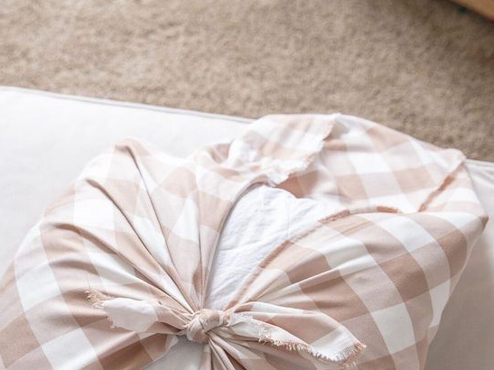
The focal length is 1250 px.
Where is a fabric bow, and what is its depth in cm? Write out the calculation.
Pixel: (240, 328)
Endpoints: (91, 300), (365, 346)
Size in pixels = √((365 − 91)² + (346 − 300)²) = 278 px
True size ≈ 22.5 cm
Depth = focal length × true size / size in pixels = 1250 × 22.5 / 278 = 101.2 cm
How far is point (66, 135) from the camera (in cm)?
131.0
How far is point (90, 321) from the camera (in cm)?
102.6
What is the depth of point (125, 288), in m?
1.04
